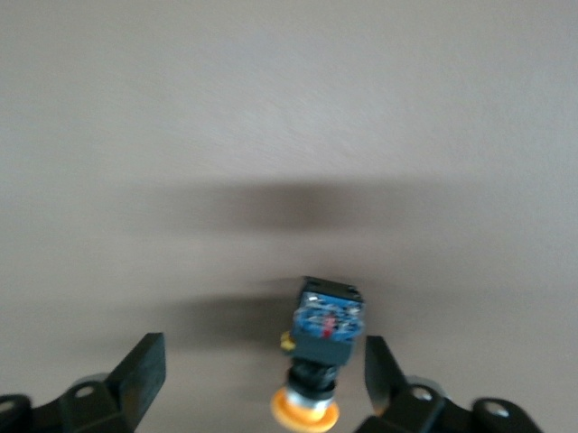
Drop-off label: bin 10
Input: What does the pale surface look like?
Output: It is plain and smooth-looking, with soft dark shadows across it.
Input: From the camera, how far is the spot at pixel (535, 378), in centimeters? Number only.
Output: 21.8
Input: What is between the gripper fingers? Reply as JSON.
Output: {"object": "small device with a blue side", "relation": "between", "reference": "gripper fingers"}
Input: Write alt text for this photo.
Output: A small black and blue device with an orange end sits between two black gripper fingers against a plain pale surface.
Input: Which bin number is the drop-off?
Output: Bin 10
